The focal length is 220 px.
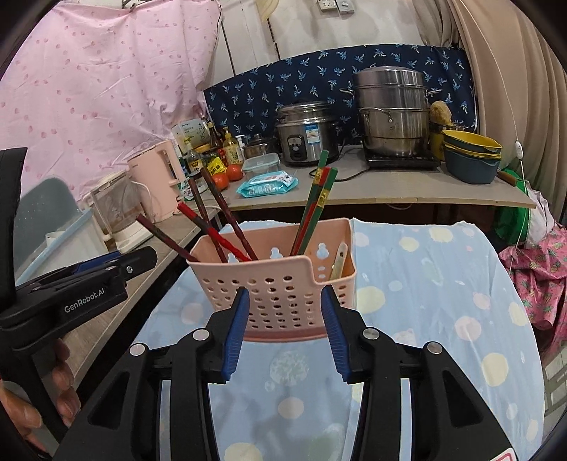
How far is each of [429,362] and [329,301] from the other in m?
0.058

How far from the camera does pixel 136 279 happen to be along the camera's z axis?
0.396m

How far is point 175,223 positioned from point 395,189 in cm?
64.7

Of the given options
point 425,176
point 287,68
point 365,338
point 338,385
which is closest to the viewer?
point 365,338

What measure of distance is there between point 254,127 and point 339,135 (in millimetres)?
466

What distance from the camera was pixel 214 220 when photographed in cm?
62.6

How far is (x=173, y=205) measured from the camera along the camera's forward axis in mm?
661

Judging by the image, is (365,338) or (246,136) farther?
(246,136)

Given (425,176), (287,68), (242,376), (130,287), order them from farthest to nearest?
(287,68), (425,176), (130,287), (242,376)

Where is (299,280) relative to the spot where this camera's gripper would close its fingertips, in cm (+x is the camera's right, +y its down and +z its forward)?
(1.3, 0.6, 9.2)

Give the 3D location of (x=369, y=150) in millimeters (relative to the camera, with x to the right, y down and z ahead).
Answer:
(316, -329, 738)

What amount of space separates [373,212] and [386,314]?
1.167 feet

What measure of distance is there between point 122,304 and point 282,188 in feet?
1.769

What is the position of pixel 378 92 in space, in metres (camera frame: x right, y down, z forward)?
(0.299, -0.469, 0.543)

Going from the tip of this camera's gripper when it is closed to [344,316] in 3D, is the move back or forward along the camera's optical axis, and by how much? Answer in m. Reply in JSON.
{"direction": "back", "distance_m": 0.039}

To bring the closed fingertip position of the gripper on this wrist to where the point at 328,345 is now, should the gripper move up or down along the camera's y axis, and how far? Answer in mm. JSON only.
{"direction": "down", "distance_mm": 106}

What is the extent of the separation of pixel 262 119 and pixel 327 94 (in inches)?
15.02

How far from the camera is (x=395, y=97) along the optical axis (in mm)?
524

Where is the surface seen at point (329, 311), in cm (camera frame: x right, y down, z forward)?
(2.2, 3.6, 10.2)

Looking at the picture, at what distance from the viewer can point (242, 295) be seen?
11.0 centimetres

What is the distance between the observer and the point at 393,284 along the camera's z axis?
1.055ft

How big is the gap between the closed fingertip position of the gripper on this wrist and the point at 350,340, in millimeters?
59

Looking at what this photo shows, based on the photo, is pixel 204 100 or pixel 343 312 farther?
pixel 204 100

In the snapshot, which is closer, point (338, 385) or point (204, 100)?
point (338, 385)

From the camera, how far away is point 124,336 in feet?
1.063

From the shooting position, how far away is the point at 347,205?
1.886 feet

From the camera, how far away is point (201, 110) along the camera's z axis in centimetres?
105.6
